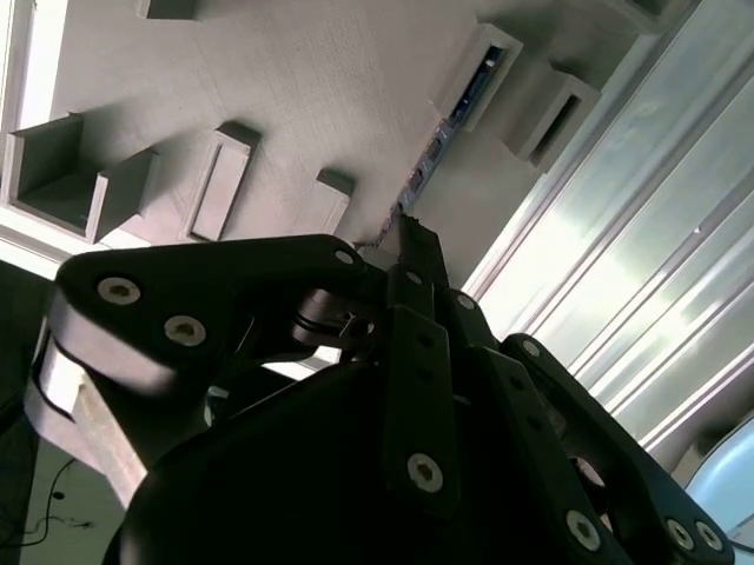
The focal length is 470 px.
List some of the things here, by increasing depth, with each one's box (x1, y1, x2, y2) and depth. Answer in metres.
- gray slotted block: [430, 24, 523, 131]; 0.175 m
- gray slotted block: [501, 65, 600, 172]; 0.178 m
- gray slotted block: [0, 114, 153, 242]; 0.198 m
- gray slotted block: [180, 122, 260, 241]; 0.198 m
- gray slotted block: [296, 170, 355, 234]; 0.208 m
- light blue round object: [687, 418, 754, 565]; 0.261 m

